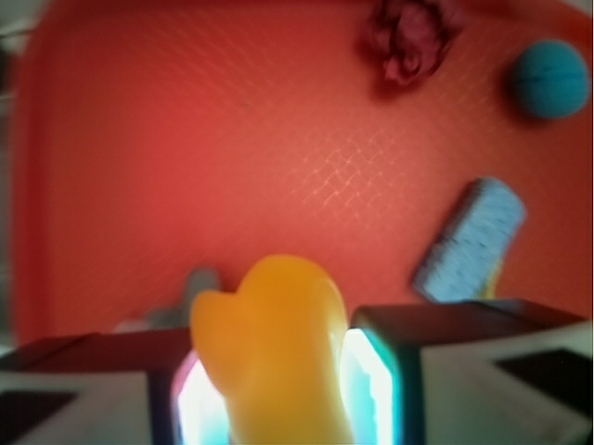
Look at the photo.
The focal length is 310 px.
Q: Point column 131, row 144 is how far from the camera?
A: 16.1 cm
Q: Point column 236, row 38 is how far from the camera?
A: 15.4 cm
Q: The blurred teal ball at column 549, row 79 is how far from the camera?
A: 12.7 cm
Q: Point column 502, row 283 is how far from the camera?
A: 16.0 cm
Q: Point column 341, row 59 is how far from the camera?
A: 15.3 cm
